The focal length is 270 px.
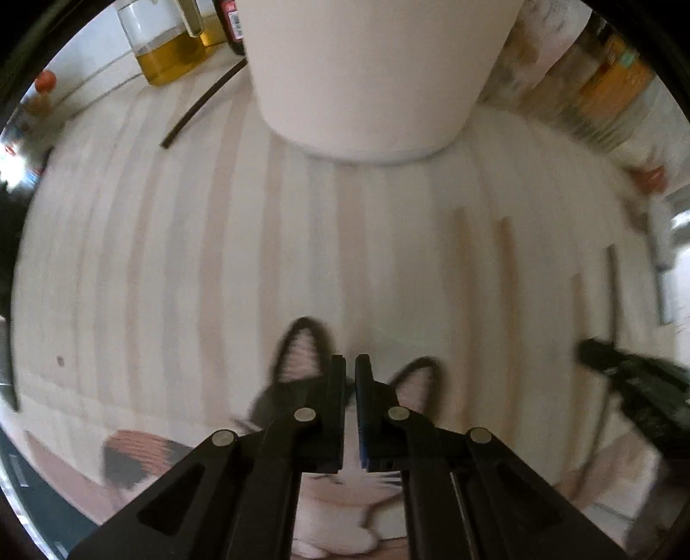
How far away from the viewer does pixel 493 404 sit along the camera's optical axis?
0.388 ft

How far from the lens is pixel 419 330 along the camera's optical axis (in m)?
0.126

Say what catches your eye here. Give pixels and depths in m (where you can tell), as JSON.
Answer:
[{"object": "dark stick", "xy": [197, 106], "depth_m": 0.146}, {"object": "oil bottle", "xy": [168, 47]}, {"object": "tall white container", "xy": [370, 64], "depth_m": 0.078}]

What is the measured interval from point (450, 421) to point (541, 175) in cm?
18.5

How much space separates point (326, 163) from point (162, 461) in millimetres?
208

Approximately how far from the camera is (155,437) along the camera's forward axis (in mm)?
107

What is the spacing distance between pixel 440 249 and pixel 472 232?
24 millimetres

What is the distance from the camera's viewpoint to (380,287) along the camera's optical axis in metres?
0.129

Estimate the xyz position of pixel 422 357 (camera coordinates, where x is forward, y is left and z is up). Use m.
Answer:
(0.123, -0.037, -0.033)

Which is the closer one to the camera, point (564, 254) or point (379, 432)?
point (379, 432)

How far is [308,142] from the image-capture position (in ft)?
0.438

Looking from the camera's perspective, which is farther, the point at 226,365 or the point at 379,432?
the point at 226,365

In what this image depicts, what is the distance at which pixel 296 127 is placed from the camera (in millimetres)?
124

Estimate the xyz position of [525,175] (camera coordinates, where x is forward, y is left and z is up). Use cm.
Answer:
(14.7, -12.8, 8.3)

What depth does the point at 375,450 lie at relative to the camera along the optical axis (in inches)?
2.58

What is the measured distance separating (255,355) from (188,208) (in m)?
0.100

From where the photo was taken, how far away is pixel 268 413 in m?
0.114
